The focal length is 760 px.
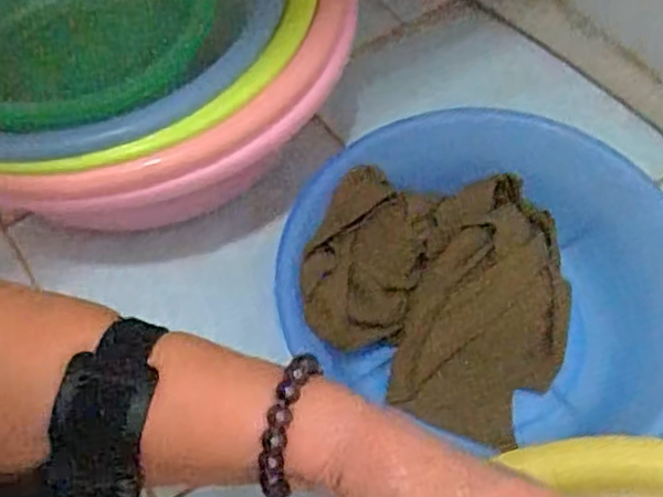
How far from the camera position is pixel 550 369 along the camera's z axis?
0.602m

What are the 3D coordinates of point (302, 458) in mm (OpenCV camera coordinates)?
(-11, 82, 298)

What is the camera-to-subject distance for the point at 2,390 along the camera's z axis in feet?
0.972

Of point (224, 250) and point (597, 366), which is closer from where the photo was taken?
point (597, 366)

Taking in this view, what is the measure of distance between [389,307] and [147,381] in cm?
29.6

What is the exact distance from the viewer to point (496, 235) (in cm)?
59.4

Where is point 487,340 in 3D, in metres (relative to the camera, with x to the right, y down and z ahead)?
(0.123, 0.073, 0.594)

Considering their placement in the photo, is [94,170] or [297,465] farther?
[94,170]

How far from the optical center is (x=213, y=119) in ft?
1.798

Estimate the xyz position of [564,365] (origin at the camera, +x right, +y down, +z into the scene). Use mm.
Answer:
(186, 93, 602)

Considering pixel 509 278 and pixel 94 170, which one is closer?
pixel 94 170

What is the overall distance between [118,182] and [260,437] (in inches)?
11.55

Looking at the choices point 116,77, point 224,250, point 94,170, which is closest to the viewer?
point 94,170

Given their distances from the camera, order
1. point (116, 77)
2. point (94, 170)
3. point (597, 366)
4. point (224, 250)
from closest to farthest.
1. point (94, 170)
2. point (597, 366)
3. point (224, 250)
4. point (116, 77)

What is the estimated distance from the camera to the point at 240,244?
67.6 centimetres

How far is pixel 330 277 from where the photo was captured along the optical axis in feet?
1.801

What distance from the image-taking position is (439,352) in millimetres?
590

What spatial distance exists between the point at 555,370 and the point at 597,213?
135 millimetres

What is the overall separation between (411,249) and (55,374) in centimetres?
32.5

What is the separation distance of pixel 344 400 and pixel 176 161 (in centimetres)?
28.9

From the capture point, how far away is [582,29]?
0.807 metres

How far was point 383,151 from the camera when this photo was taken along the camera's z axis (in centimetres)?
61.4

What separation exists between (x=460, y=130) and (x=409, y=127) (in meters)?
0.041
